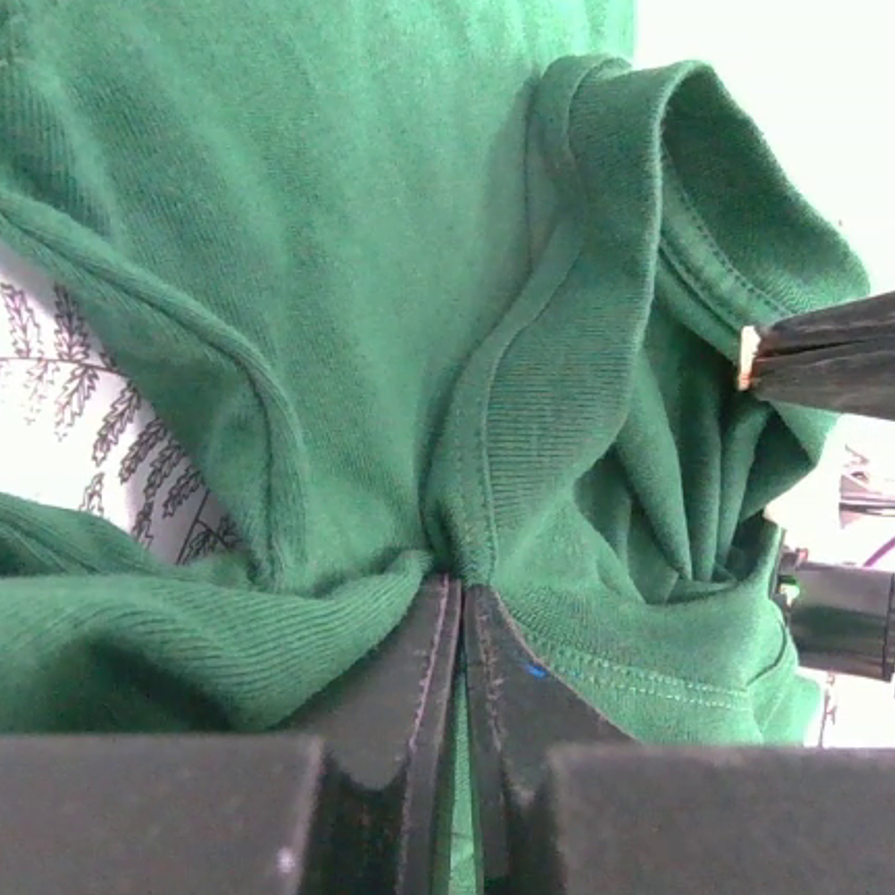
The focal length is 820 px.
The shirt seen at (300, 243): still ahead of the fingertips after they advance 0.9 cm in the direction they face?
Yes.
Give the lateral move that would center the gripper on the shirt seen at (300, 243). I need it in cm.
2.2 cm left, roughly.
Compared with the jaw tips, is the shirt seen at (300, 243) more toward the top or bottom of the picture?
The shirt seen at (300, 243) is nearer the top of the picture than the jaw tips.
